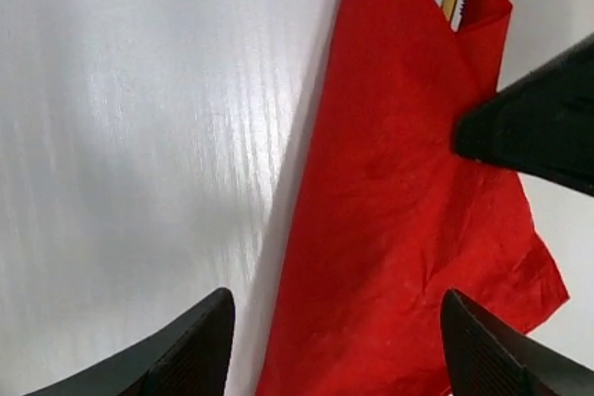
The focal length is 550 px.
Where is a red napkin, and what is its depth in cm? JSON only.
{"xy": [403, 222], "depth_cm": 17.7}
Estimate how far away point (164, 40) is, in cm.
15.6
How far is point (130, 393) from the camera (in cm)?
8.1
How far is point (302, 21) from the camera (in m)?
0.17
